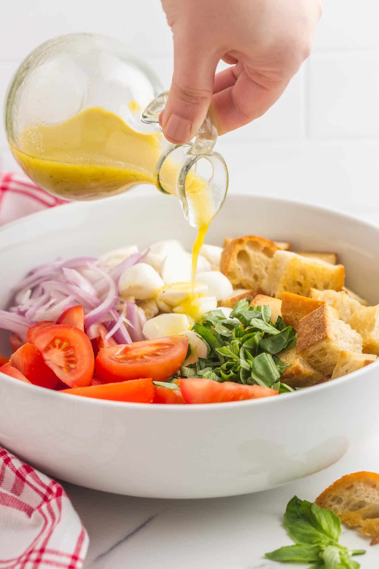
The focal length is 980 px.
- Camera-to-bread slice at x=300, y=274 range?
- Approx. 67.2 centimeters.
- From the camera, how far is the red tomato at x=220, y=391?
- Approx. 51.9 centimeters.
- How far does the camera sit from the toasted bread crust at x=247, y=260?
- Approx. 70.5 centimeters.
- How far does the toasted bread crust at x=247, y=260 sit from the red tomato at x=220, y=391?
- Approx. 20.1 centimeters.
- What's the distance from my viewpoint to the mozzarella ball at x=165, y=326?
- Approx. 62.0 centimeters.
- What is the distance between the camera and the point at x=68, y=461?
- Approx. 51.7 centimeters.
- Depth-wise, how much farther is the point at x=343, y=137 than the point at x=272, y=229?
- Approx. 19.4 centimeters.
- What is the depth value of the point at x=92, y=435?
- Approx. 50.1 centimeters.
